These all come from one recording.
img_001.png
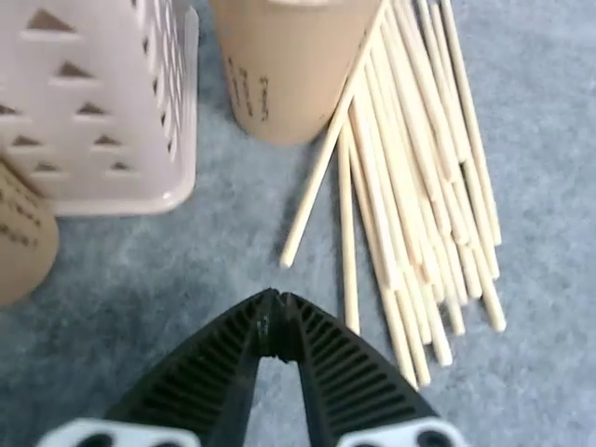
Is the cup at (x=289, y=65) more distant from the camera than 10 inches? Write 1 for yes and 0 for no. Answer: 0
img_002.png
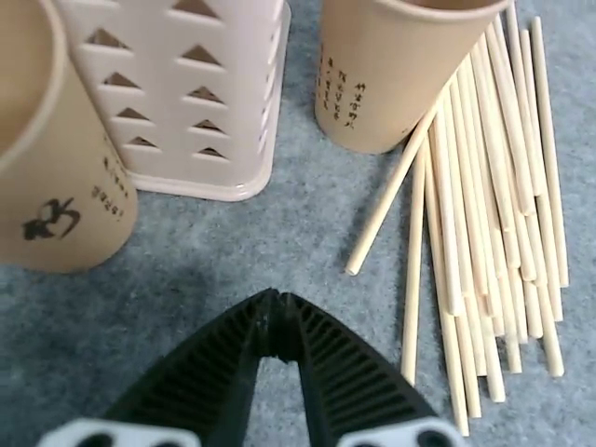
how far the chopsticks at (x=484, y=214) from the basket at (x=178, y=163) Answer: Straight line: 5.4 inches.
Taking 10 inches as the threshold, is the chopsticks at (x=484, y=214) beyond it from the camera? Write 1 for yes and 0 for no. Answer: 0
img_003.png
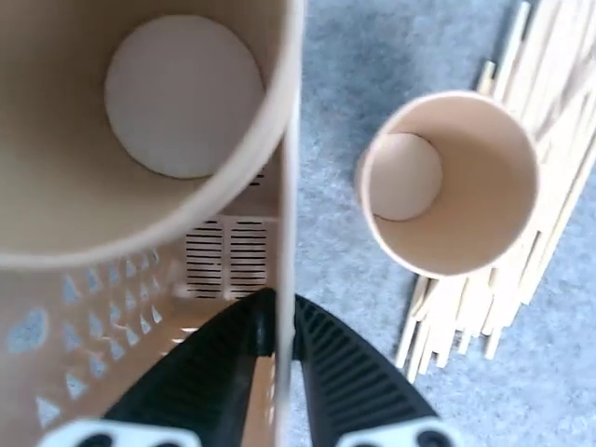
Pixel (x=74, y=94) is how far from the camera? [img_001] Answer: Maybe 4.7 inches.
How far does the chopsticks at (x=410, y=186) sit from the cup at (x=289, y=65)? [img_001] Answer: I'd say 3.1 inches.
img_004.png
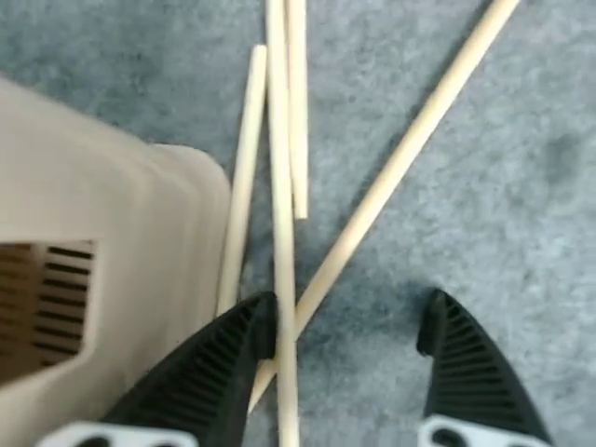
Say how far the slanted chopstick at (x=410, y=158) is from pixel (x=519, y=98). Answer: Just about 1.2 inches.
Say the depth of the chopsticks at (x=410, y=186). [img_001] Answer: Depth: 7.7 inches.
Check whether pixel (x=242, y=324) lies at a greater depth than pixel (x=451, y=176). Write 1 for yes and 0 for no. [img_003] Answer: 0
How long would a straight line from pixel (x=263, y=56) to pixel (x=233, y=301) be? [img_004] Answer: Looks like 2.6 inches.
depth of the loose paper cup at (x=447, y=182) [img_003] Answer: Maybe 9.5 inches.
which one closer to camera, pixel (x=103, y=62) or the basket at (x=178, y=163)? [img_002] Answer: Pixel (x=103, y=62) is in front.
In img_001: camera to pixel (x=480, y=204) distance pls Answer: Maybe 7.9 inches.
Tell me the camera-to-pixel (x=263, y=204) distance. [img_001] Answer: Close to 7.5 inches.
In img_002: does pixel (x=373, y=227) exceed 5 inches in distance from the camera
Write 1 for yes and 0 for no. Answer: 1
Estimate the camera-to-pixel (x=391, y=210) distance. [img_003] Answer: Around 9.9 inches.
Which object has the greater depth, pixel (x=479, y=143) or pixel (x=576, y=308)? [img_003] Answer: Pixel (x=576, y=308) is deeper.
